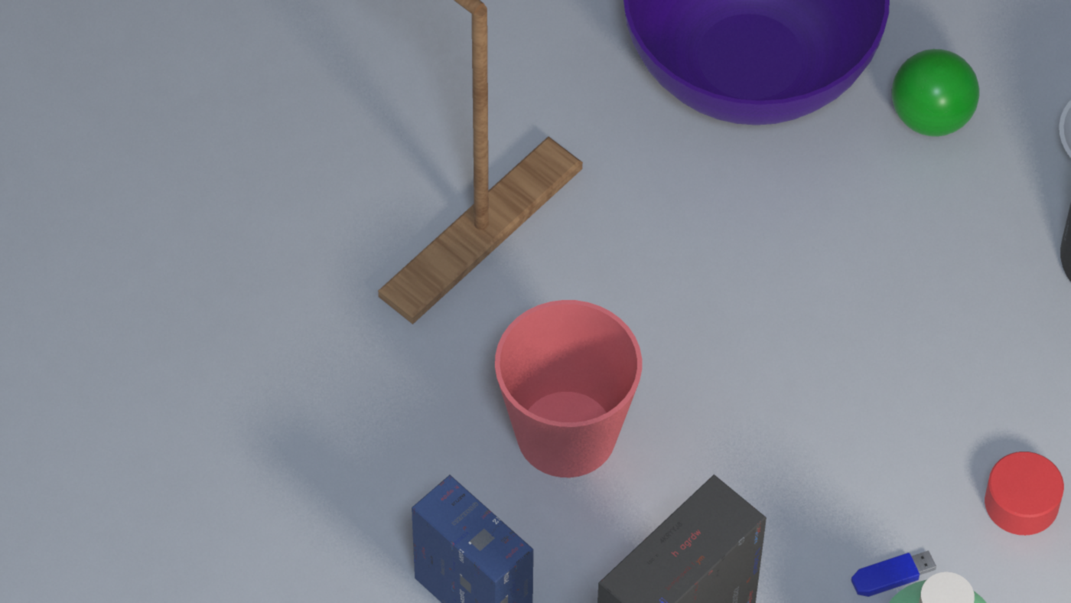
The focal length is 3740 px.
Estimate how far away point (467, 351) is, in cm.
235.4
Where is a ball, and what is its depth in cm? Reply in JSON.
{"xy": [935, 92], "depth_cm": 239.7}
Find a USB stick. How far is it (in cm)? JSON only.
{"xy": [892, 573], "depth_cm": 226.6}
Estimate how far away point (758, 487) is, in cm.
230.5
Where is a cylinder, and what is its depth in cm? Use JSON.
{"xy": [1023, 493], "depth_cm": 227.5}
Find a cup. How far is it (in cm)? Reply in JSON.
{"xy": [568, 383], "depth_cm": 232.9}
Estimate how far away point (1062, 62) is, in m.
2.473
